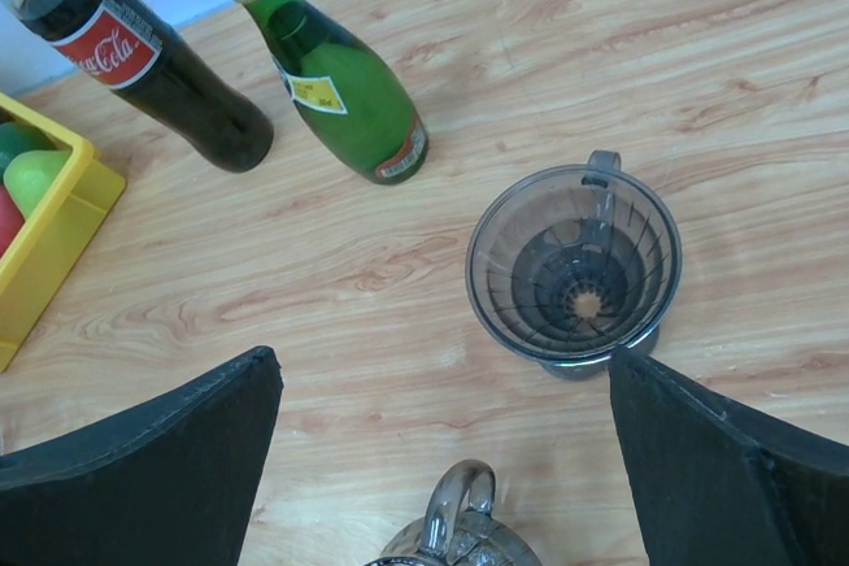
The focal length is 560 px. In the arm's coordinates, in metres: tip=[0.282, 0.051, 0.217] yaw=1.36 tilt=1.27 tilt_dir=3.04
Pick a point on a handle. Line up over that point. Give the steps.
Handle: pixel (467, 479)
Where the gripper would land: (556, 439)
Error right in the picture ≈ -0.031 m
Error up in the picture ≈ -0.025 m
Picture right, in the arm's axes = (cos(yaw), sin(yaw)) = (cos(1.36), sin(1.36)) = (0.209, 0.978)
Picture up, in the arm's axes = (-sin(yaw), cos(yaw)) = (-0.978, 0.209)
Move = error right × picture right + error up × picture up = -0.031 × (0.209, 0.978) + (-0.025) × (-0.978, 0.209) = (0.018, -0.036) m
Goal = tip + move = (0.282, 0.051) + (0.018, -0.036) = (0.300, 0.015) m
Distance to move = √(0.018² + (-0.036)²) = 0.040 m
Lined up before the move (within 0.02 m)? 0.040 ≥ 0.02, so no
